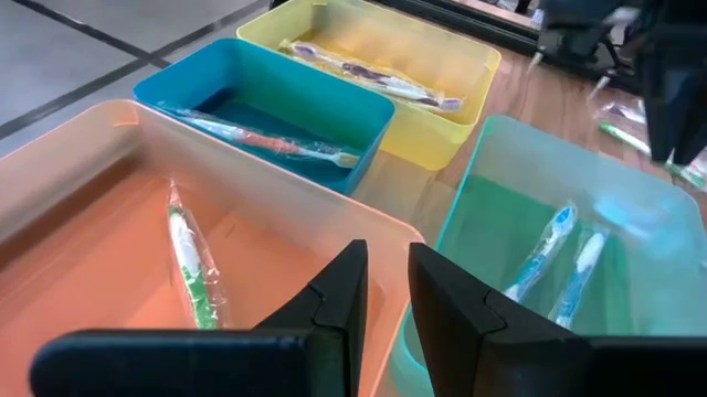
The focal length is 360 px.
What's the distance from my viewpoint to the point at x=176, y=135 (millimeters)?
It's roughly 274 millimeters from the lens.
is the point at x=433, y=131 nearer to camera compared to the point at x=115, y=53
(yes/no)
Yes
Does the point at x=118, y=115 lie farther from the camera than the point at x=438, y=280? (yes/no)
Yes
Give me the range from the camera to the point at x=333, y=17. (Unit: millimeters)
Depth: 502 millimeters.
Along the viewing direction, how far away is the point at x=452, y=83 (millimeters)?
Somewhere near 493 millimeters.
